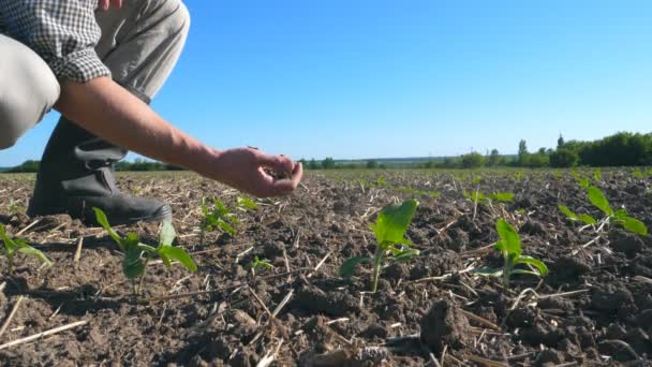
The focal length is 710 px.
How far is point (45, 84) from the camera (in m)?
0.88
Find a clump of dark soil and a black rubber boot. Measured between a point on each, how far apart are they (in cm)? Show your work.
Clump of dark soil: pixel (445, 327), depth: about 75.5 cm
Black rubber boot: pixel (87, 181), depth: about 132.3 cm
Gap in the image plane: about 59.6 cm
Depth gap = 132.3 - 75.5 = 56.8 cm
Straight-line distance = sqrt(gap in the image plane^2 + depth gap^2) = sqrt(59.6^2 + 56.8^2) = 82.3 cm
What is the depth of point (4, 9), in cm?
94.0
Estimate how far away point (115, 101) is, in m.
0.91
